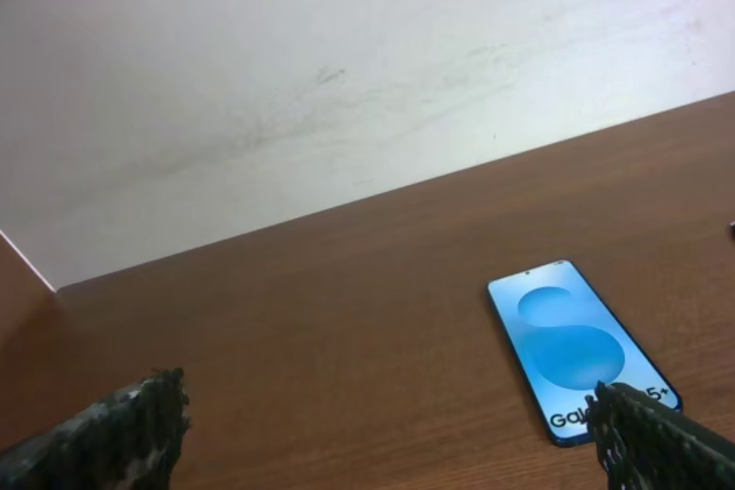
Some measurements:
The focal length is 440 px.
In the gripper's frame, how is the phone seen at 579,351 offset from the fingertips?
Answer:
Right by 121 millimeters / down by 119 millimeters / forward by 161 millimeters.
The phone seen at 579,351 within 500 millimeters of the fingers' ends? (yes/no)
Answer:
Yes.
